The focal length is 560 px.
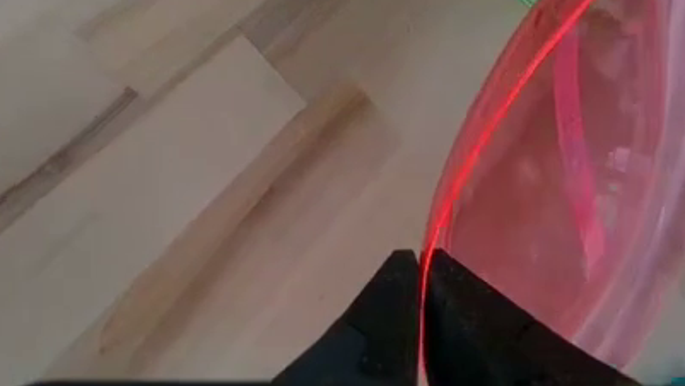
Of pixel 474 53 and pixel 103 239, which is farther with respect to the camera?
pixel 474 53

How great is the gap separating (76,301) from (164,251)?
35mm

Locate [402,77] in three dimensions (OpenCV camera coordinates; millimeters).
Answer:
(30, -57, 274)

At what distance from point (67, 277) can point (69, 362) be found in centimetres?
3.1

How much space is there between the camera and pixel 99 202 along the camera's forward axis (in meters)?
0.213

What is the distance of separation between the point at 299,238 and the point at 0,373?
0.118 meters

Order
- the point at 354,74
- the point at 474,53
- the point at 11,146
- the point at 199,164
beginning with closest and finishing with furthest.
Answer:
1. the point at 11,146
2. the point at 199,164
3. the point at 354,74
4. the point at 474,53

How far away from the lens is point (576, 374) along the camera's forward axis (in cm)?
5.9

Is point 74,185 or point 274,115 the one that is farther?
point 274,115

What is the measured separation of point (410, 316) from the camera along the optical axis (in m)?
0.077

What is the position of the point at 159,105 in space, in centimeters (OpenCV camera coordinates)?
(-7.3, -3.5, 22.5)

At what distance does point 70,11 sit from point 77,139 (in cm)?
4.9

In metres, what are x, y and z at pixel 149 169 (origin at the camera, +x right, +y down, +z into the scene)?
(-0.075, -0.009, 0.221)

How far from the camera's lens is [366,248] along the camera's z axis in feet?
0.846

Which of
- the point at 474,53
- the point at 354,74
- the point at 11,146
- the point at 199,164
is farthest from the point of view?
the point at 474,53

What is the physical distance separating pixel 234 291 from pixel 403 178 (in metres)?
0.096

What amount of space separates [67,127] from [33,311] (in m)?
0.067

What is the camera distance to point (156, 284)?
21.9 centimetres

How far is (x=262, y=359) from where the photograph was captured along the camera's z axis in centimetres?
23.4

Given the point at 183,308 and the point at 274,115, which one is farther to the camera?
the point at 274,115

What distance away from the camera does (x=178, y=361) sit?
0.220 meters

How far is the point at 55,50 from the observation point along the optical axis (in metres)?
0.211

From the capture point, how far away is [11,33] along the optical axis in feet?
0.673
